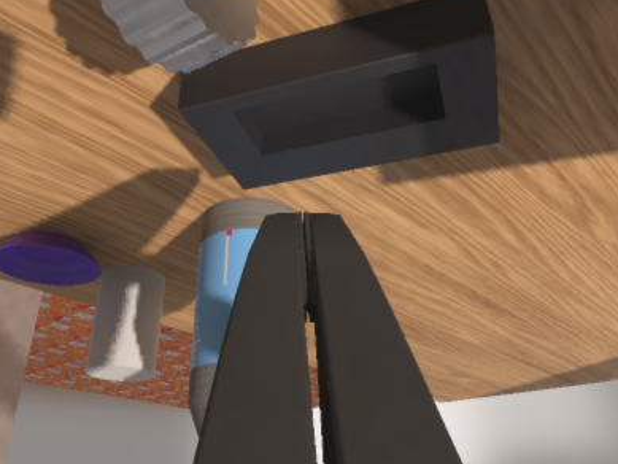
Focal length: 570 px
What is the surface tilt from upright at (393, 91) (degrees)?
90 deg
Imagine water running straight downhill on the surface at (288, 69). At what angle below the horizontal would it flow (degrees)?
90 deg
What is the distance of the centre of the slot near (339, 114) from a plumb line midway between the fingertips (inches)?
0.5 inches
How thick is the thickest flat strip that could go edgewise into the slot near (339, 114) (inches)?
1.0 inches
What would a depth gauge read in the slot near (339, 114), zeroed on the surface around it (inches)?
0.4 inches
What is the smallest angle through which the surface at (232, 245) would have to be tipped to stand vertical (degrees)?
0 deg
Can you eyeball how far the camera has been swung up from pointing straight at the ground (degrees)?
64 deg
